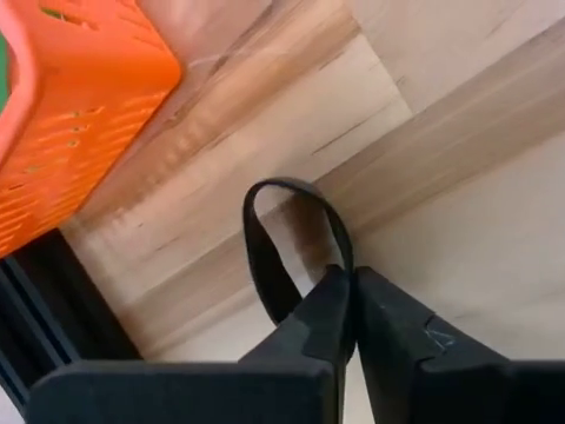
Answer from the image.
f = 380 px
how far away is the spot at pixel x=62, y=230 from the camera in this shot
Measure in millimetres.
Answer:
~170 mm
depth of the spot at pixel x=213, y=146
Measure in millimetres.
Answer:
~126 mm
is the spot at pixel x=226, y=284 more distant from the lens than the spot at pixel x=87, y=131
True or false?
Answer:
True
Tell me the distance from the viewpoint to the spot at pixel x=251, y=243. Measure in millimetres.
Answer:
~124 mm
